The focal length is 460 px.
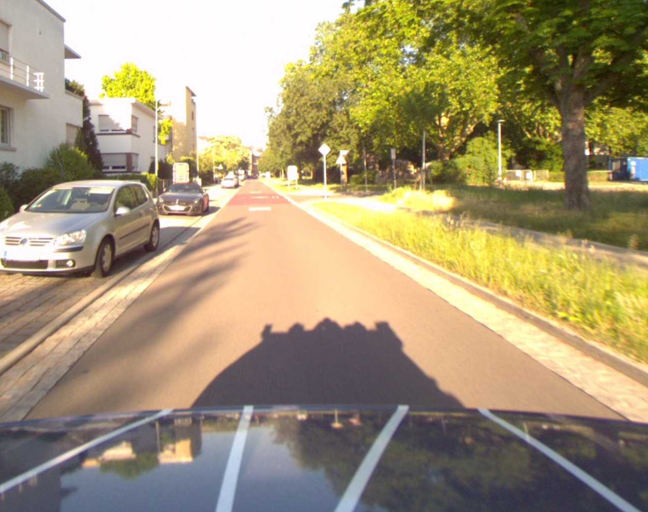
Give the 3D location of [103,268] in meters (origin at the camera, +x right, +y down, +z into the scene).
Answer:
(-3.39, 0.20, 6.62)

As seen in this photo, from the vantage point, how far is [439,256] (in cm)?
854

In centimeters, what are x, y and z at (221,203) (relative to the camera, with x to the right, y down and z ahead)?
(-630, -309, 2672)

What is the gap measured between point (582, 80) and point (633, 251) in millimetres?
5469

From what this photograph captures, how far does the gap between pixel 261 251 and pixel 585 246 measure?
650cm

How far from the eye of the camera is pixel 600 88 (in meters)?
12.9

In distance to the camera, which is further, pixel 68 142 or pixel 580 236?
pixel 68 142

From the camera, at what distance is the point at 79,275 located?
6074mm

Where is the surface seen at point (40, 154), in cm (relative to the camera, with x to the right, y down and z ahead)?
(-1272, -442, 1823)

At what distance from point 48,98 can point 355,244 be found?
1450 cm

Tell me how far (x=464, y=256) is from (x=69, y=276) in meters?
6.15

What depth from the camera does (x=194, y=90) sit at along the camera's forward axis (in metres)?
68.5

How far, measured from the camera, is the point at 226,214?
63.6ft

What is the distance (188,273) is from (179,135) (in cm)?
6302

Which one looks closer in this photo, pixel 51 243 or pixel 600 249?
pixel 51 243

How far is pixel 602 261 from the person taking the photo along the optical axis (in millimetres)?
8891

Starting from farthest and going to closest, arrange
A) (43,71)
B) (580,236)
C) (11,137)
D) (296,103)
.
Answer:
(296,103) → (43,71) → (11,137) → (580,236)

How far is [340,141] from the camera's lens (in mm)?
40915

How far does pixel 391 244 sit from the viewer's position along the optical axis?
10370 mm

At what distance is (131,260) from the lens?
8.88 m

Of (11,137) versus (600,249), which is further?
(11,137)

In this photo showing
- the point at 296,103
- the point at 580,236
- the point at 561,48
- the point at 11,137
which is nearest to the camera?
the point at 580,236

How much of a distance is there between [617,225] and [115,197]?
36.1 ft
